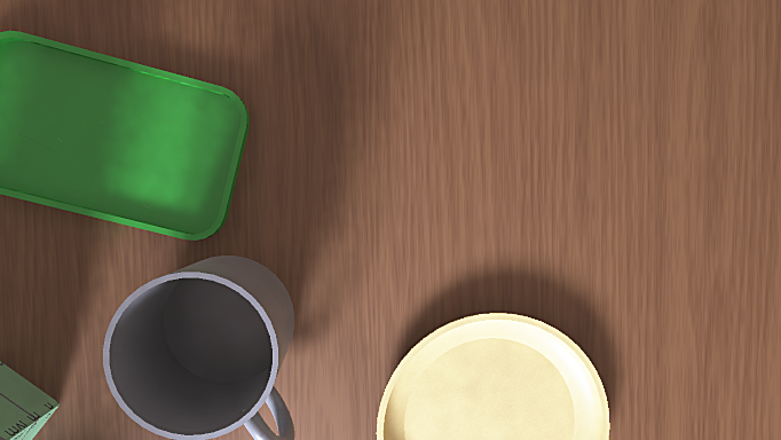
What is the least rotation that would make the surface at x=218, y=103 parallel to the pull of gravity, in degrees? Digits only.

90

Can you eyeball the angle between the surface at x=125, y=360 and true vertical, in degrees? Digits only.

0

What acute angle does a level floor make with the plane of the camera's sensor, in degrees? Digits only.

4

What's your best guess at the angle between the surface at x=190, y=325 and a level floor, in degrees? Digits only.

0

